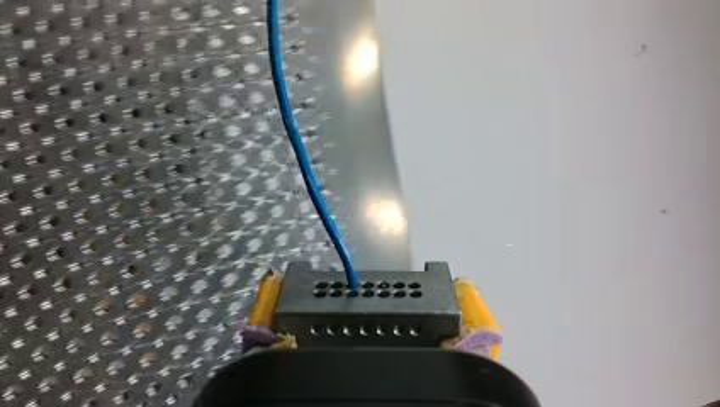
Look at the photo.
Input: What's the distance between pixel (518, 312) and pixel (350, 229)? [cm] A rough figure will do.
Output: 16 cm
Input: i need the depth for pixel (89, 124)
[cm] A rough figure will do.
Output: 33 cm
Input: For this photo, is pixel (554, 287) or pixel (274, 189) closer to the camera?
Output: pixel (274, 189)
Input: closest to cam between pixel (158, 343) and pixel (518, 312)?
Output: pixel (158, 343)
Input: Has pixel (350, 229) got more than 80 cm of space between it and the camera? (yes/no)
Output: no
Input: Pixel (330, 189) to pixel (554, 287), how far? [cm] A rough figure will do.
Output: 21 cm
Input: Along the viewing direction, how far away is pixel (330, 189)? [cm] A rough figure will do.
Output: 37 cm
